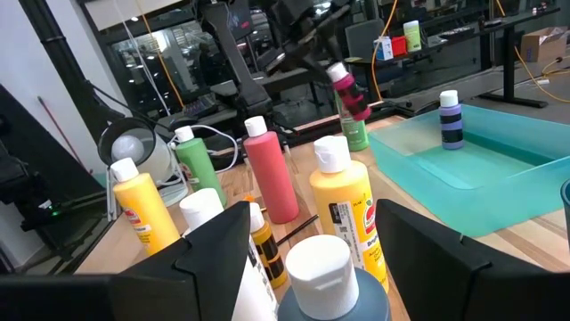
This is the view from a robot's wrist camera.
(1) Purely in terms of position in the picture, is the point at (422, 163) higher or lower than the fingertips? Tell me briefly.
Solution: In the picture, the point at (422, 163) appears higher than the fingertips.
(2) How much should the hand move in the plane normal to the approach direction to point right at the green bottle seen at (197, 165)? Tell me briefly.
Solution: Go 177mm to the left and 131mm down.
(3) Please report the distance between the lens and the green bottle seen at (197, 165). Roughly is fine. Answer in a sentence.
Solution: The distance between the lens and the green bottle seen at (197, 165) is 508mm.
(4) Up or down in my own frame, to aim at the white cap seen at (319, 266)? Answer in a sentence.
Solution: To aim directly at the white cap seen at (319, 266), the end effector must shift, in its own camera frame, down.
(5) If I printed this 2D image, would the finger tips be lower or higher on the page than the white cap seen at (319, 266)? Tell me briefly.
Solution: The finger tips are higher in the 2D image.
